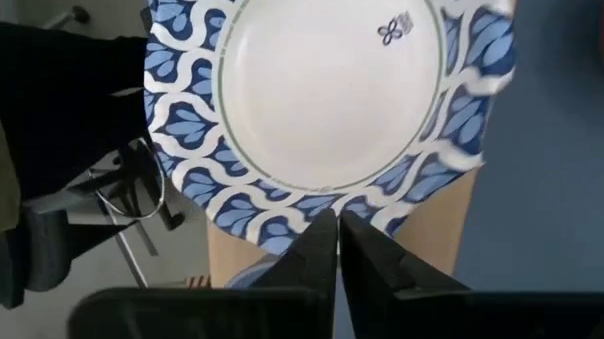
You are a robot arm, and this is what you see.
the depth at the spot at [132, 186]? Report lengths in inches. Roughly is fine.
63
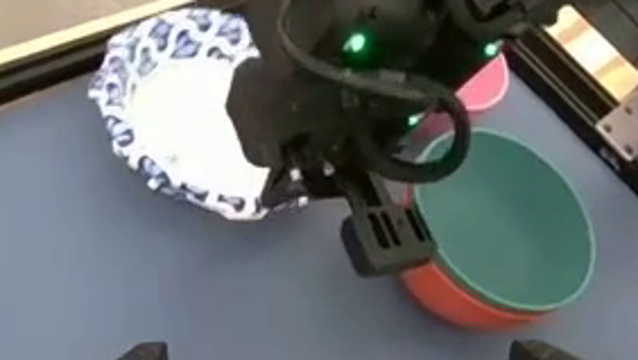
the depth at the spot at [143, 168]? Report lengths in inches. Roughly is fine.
20
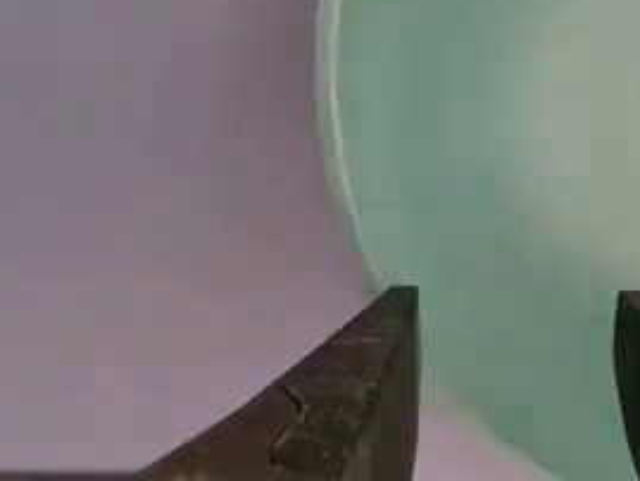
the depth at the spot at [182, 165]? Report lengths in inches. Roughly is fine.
8
